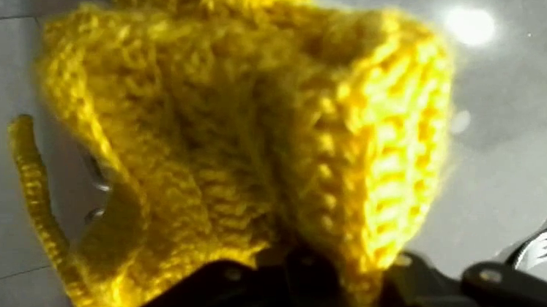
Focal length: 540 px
How far from the camera would you say the yellow cloth @ 230,124 is? Give it in mm. Tell me briefly. Answer: Looking through the camera, the yellow cloth @ 230,124 is about 126 mm away.
Check: the fork @ 537,254 nearer than 200 mm to camera? True or false? Answer: False.
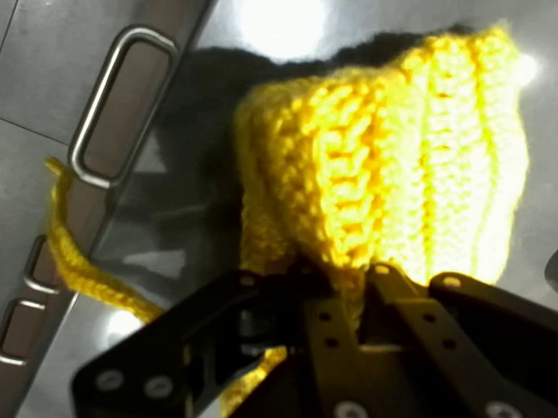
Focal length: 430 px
How far from the camera would you say the yellow knitted cloth @ 396,162 is? Give it in mm. Tell me briefly. Answer: Looking through the camera, the yellow knitted cloth @ 396,162 is about 132 mm away.
Check: the surface at 164,389 nearer than 100 mm to camera? True or false? Answer: True.
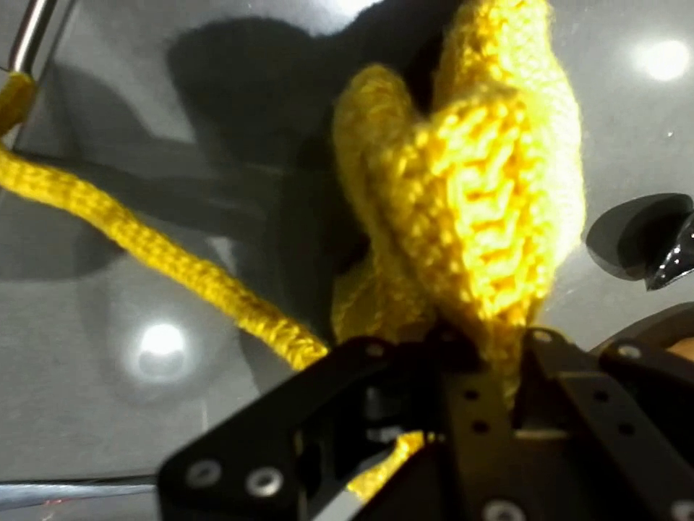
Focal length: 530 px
How far from the camera would you say the surface at 564,458 is? Give it in mm. Tell me briefly. Answer: Looking through the camera, the surface at 564,458 is about 89 mm away.
Check: the surface at 219,310 nearer than 100 mm to camera? True or false? Answer: False.
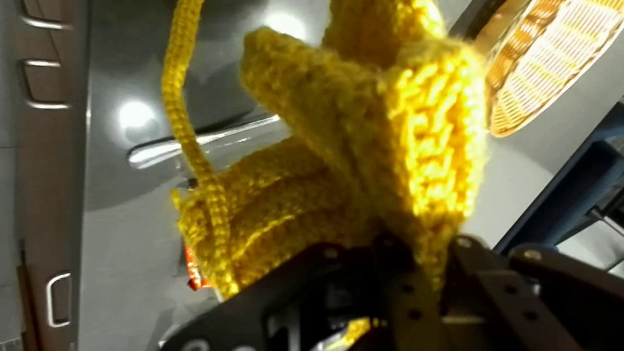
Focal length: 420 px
How far from the camera would you say the surface at 244,303 is? Give it in mm. Tell me briefly. Answer: Looking through the camera, the surface at 244,303 is about 99 mm away.
Check: the cloth @ 436,130 nearer than 64 mm to camera? True or false? Answer: False.
